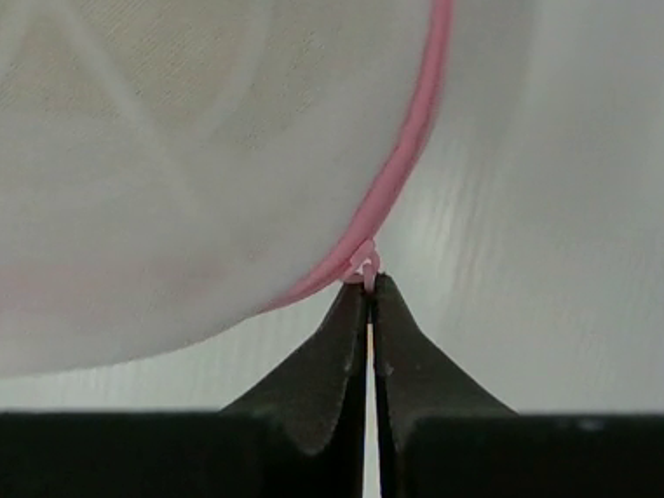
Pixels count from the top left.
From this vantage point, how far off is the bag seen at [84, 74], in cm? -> 23.2 cm.
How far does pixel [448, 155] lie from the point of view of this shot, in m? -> Approximately 0.236 m.
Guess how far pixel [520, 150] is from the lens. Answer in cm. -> Its depth is about 23.5 cm.
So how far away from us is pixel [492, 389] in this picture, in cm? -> Close to 25.2 cm.
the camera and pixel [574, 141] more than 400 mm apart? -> no
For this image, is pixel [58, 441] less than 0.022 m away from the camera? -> no
